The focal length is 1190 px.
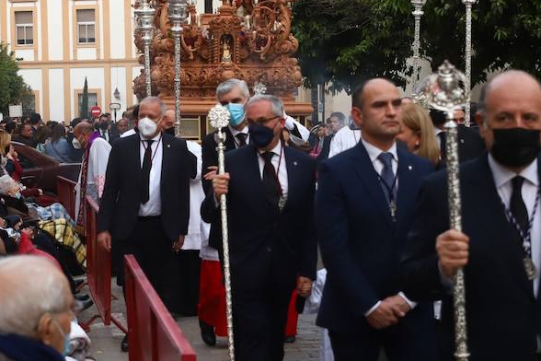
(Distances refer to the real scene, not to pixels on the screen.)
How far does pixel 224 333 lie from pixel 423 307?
4.25 m

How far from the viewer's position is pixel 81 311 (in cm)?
1092

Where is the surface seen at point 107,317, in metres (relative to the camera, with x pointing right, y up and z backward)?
(-1.44, -1.20, -10.39)

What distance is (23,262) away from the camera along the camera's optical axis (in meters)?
3.63

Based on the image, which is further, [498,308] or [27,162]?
[27,162]

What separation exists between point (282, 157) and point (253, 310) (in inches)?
38.9

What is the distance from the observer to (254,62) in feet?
57.6

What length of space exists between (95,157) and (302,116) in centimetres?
583

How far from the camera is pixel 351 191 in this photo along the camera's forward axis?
5.55 m

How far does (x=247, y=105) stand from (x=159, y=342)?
2.53 meters

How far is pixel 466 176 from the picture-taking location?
398 centimetres

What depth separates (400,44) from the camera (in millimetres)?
24563

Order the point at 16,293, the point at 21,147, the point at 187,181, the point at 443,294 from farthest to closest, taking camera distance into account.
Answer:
the point at 21,147
the point at 187,181
the point at 443,294
the point at 16,293

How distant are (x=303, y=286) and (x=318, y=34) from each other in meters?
20.2

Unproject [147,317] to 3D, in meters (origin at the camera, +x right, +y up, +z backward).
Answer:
(-0.63, -0.70, -6.08)

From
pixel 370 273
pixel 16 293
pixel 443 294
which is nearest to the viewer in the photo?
pixel 16 293

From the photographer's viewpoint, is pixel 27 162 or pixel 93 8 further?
pixel 93 8

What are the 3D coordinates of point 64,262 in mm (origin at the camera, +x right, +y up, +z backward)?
(-1939, -767, -11128)

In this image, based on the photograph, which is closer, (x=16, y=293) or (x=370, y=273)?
(x=16, y=293)

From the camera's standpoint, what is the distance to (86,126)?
22580 mm

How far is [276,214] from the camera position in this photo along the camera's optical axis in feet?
23.3

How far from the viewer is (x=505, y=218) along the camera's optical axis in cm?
390

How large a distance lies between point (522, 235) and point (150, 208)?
18.6ft
